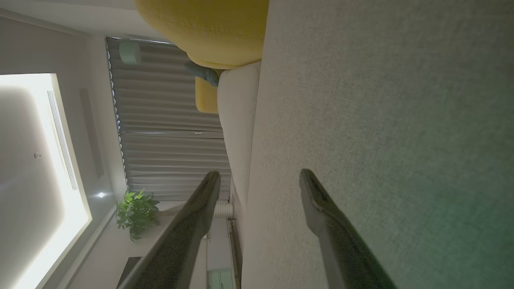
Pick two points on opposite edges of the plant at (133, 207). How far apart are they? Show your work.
Physical size ≈ 69.7 cm
Opposite edges: (124, 195), (148, 227)
Size in the image = sqrt((148 - 124)^2 + (227 - 195)^2) = 40 px
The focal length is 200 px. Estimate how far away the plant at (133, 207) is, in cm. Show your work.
Depth = focal length * physical size / size in the image = 200 * 69.7 / 40 = 348.5 cm
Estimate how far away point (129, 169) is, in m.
3.846
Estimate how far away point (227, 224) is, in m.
3.329
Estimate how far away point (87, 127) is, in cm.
309.6
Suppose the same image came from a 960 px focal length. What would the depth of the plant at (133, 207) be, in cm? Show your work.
Depth = focal length * physical size / size in the image = 960 * 69.7 / 40 = 1672.8 cm
